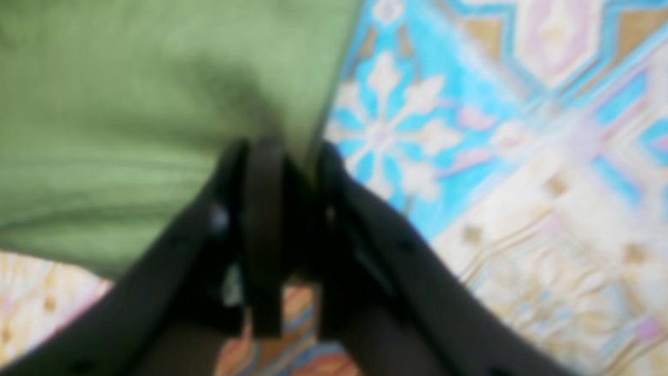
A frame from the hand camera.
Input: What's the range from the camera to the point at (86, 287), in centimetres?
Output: The depth is 21 centimetres.
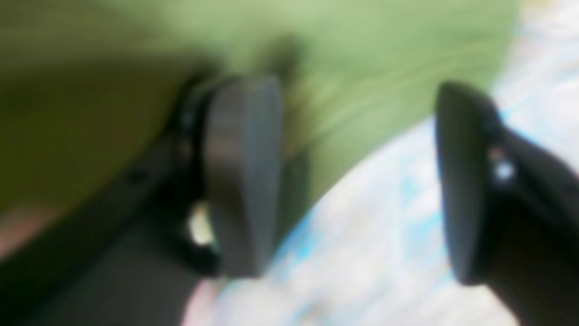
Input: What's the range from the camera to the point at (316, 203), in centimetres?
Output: The depth is 21 centimetres.
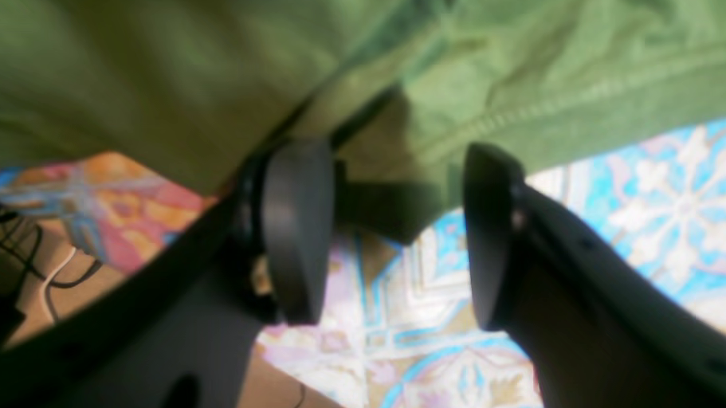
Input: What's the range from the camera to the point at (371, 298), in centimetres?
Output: The depth is 17 centimetres.
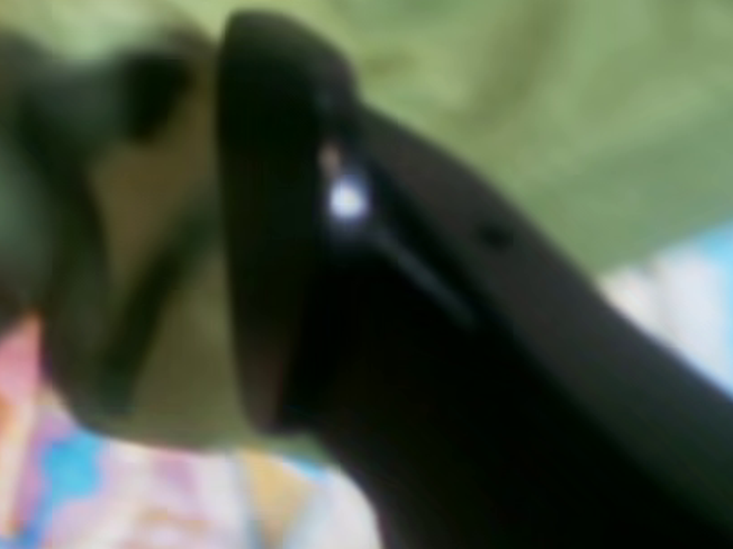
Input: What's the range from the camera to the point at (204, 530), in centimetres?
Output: The depth is 20 centimetres.
